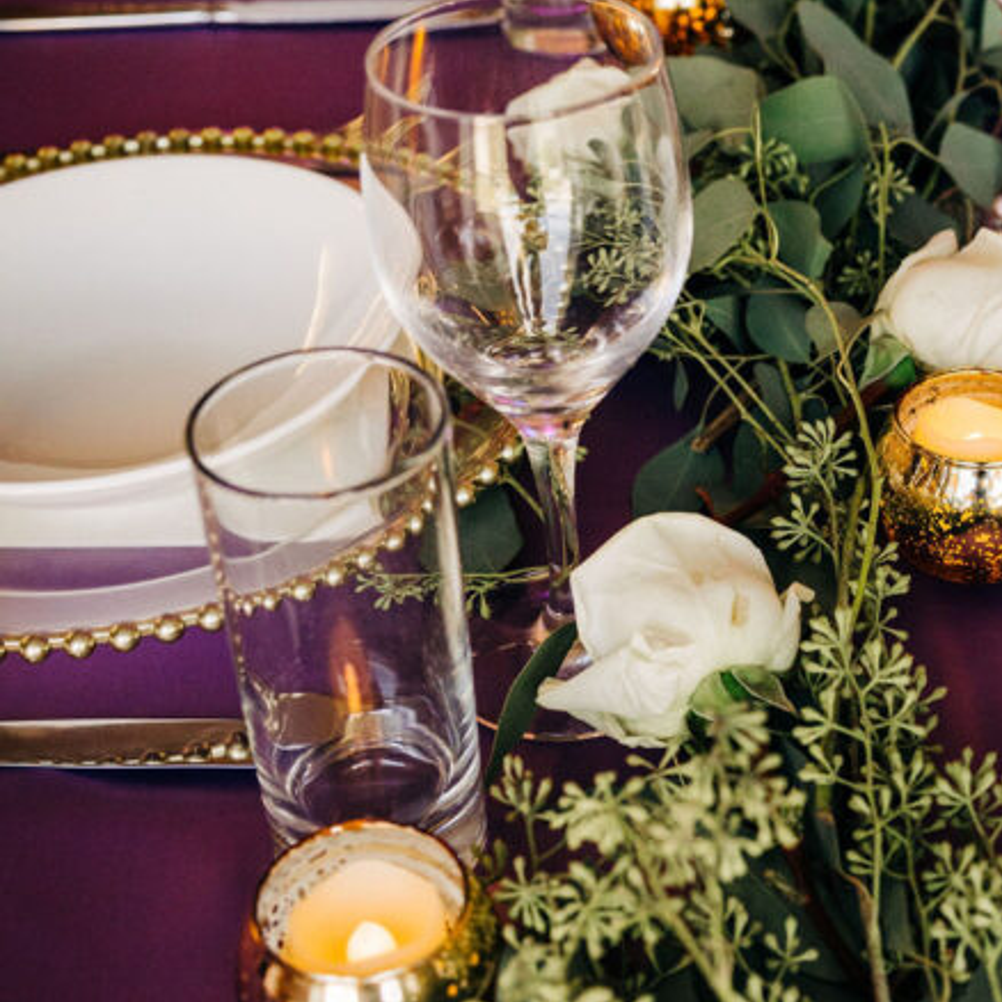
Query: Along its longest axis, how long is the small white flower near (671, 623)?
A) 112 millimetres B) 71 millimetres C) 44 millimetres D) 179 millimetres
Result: B
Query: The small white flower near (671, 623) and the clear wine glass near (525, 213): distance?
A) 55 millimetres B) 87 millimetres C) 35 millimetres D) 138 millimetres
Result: D
